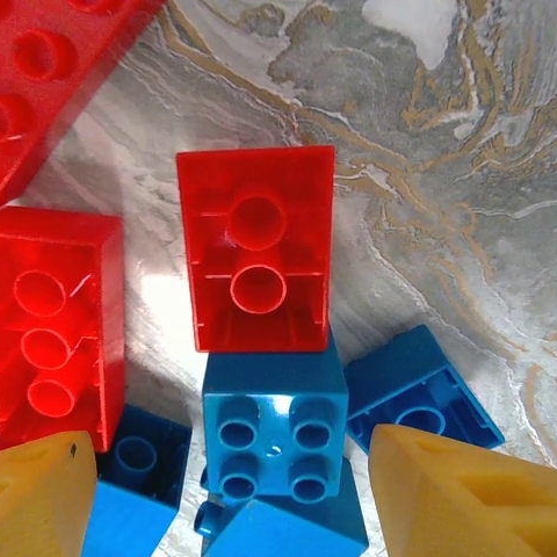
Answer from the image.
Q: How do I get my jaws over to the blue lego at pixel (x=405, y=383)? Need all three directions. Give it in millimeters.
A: 43 millimetres to the right; 1 millimetre up; 21 millimetres forward
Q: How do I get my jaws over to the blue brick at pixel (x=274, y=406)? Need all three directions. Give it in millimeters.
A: 9 millimetres to the right; 5 millimetres up; 8 millimetres forward
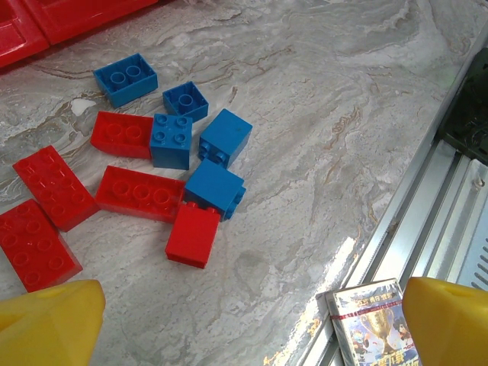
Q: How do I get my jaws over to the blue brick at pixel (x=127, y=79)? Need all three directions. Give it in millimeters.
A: 118 millimetres to the left; 39 millimetres up; 228 millimetres forward
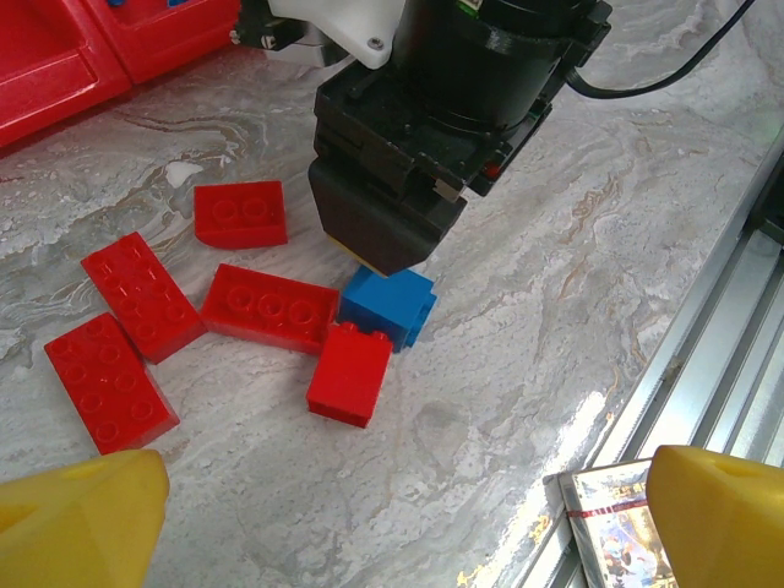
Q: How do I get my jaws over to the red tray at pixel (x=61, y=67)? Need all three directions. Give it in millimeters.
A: 191 millimetres to the left; 72 millimetres up; 223 millimetres forward
